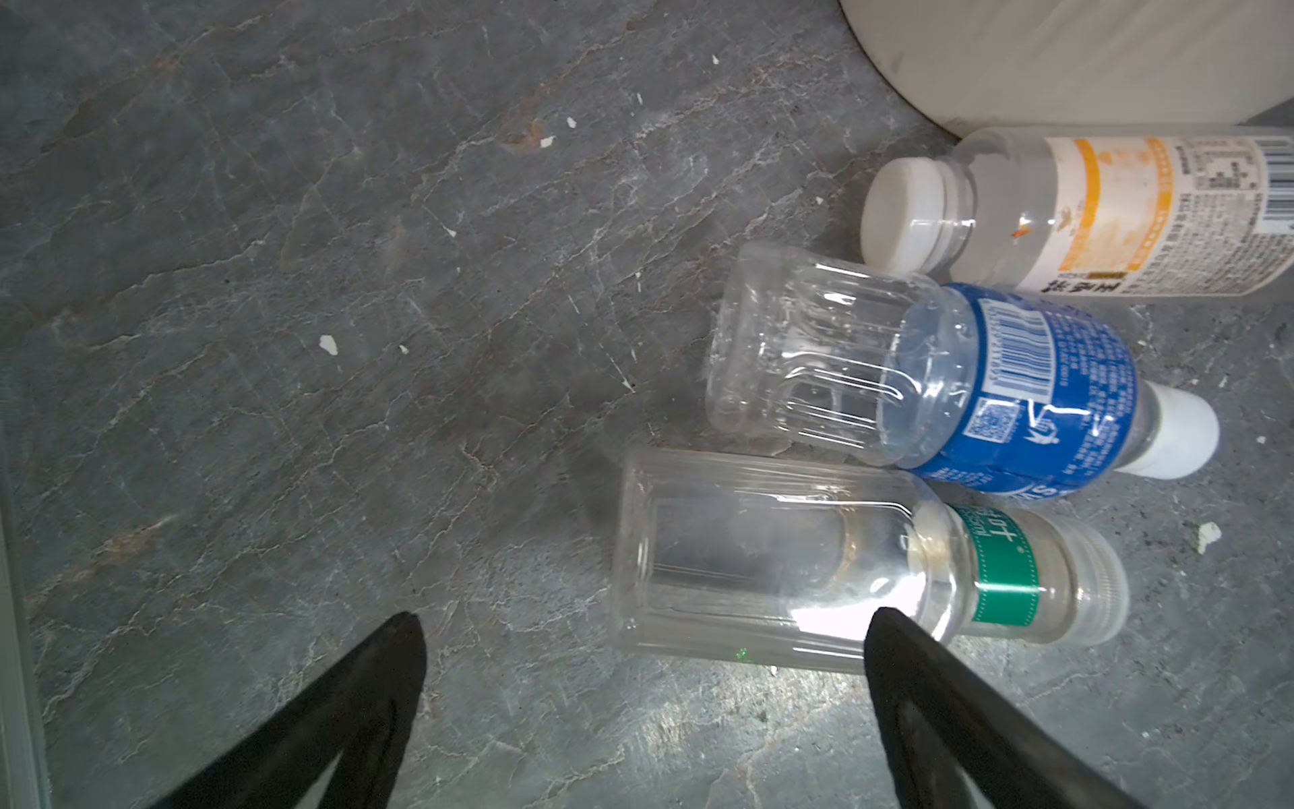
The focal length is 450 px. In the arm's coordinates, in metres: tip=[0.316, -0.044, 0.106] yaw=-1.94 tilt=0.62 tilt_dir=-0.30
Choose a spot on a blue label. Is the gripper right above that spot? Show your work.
Blue label: at (1015, 392)
Where the gripper would land: (648, 595)
Offset right in the picture ≈ 0.106 m
Offset up in the picture ≈ 0.053 m
Picture right, in the arm's axes = (cos(yaw), sin(yaw)) = (cos(-1.94), sin(-1.94)) = (-0.361, -0.933)
Picture up, in the arm's axes = (-sin(yaw), cos(yaw)) = (0.933, -0.361)
Move = offset right × picture right + offset up × picture up = 0.106 × (-0.361, -0.933) + 0.053 × (0.933, -0.361) = (0.011, -0.118) m
New position = tip + move = (0.316, -0.044) + (0.011, -0.118) = (0.327, -0.162) m
Length of the move = √(0.011² + (-0.118)²) = 0.119 m
Lined up (within 0.02 m)? 0.119 ≥ 0.02, so no
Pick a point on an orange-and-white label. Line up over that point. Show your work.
Orange-and-white label: at (1121, 210)
Where the gripper would land: (648, 595)
Offset right in the picture ≈ 0.151 m
Offset up in the picture ≈ 0.109 m
Picture right, in the arm's axes = (cos(yaw), sin(yaw)) = (cos(-1.94), sin(-1.94)) = (-0.361, -0.933)
Picture up, in the arm's axes = (-sin(yaw), cos(yaw)) = (0.933, -0.361)
Move = offset right × picture right + offset up × picture up = 0.151 × (-0.361, -0.933) + 0.109 × (0.933, -0.361) = (0.047, -0.180) m
New position = tip + move = (0.316, -0.044) + (0.047, -0.180) = (0.363, -0.224) m
Length of the move = √(0.047² + (-0.180)²) = 0.186 m
Lined up to begin with (within 0.02 m)? 0.186 ≥ 0.02, so no
